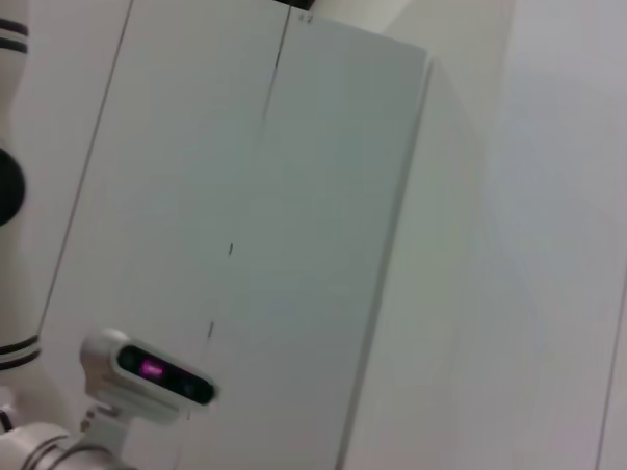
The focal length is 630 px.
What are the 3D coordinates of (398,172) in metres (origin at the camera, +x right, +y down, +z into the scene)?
(0.206, -0.152, 1.521)

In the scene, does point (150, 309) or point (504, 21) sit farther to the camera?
point (150, 309)

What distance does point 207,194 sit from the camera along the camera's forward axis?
1.46m

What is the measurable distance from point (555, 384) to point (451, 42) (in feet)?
2.86

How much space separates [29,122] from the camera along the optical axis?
1.41 metres

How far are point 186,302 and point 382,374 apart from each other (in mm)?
469

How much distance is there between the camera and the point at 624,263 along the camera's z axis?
0.76 meters

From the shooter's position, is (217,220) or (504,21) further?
(217,220)

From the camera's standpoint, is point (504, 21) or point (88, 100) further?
point (88, 100)

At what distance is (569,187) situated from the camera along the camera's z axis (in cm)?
88.6

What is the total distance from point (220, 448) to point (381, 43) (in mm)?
1028

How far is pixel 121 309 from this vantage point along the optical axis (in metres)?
1.42

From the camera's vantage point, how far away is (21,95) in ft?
4.62

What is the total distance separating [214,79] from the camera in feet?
4.84

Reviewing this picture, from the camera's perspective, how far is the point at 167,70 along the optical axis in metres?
1.46

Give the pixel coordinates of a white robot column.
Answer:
(2, 173)

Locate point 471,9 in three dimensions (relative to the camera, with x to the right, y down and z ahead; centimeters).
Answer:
(34.0, -48.5, 136.5)

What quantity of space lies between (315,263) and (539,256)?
655 millimetres
